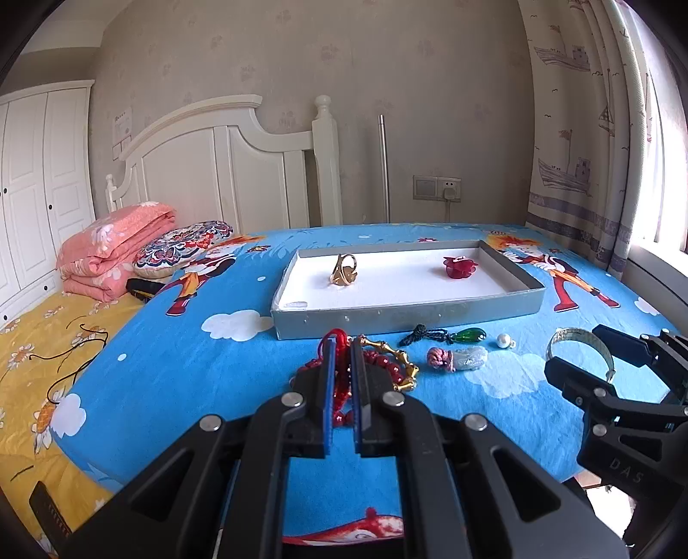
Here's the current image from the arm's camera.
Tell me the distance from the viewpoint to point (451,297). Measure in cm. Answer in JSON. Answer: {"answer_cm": 29.0}
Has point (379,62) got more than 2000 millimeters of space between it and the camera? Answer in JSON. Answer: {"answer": false}
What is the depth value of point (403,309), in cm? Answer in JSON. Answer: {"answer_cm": 22.9}
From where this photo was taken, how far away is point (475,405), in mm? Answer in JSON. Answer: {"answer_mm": 157}
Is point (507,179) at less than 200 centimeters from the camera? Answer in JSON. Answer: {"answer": true}
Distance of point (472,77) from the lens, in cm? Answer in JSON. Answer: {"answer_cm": 63.9}
